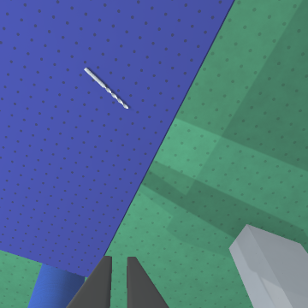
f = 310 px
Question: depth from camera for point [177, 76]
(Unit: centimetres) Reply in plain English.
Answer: The depth of point [177, 76] is 30.9 cm.

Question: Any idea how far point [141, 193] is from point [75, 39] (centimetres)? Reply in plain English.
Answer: Taking depth into account, point [141, 193] and point [75, 39] are 103.3 cm apart.

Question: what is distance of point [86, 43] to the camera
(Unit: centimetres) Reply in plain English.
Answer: The distance from the camera to point [86, 43] is 28.8 cm.

